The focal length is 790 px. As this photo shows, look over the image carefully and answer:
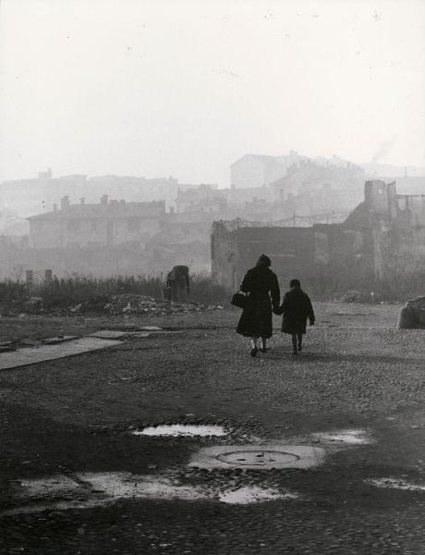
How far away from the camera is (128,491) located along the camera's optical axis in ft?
15.9

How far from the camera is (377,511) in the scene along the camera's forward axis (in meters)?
4.44

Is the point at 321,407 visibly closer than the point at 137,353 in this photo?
Yes

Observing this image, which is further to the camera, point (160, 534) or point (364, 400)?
point (364, 400)

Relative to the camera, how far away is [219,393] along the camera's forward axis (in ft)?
29.2

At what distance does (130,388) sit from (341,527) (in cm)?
548

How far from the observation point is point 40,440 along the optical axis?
255 inches

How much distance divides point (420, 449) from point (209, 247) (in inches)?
2567

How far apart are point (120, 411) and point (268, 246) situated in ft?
131

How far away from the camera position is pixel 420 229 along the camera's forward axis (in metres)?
47.0

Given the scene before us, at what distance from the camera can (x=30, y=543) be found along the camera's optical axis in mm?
3889

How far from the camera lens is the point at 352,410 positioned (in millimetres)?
7844

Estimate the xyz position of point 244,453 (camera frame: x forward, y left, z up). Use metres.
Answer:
(5.98, -0.24, -1.33)

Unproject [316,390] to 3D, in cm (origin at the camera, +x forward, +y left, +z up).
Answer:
(894, -118, -128)

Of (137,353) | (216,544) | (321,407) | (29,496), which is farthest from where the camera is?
(137,353)

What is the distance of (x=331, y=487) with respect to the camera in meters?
4.98

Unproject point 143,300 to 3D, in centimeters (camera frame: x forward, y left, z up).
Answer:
(2556, 223, -73)

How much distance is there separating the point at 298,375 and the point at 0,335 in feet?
26.4

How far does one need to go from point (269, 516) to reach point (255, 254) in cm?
4306

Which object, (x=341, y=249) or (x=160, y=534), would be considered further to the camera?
(x=341, y=249)

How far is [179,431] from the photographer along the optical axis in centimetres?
696

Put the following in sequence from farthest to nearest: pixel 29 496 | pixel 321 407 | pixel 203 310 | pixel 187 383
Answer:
pixel 203 310 > pixel 187 383 > pixel 321 407 > pixel 29 496

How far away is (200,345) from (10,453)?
804cm
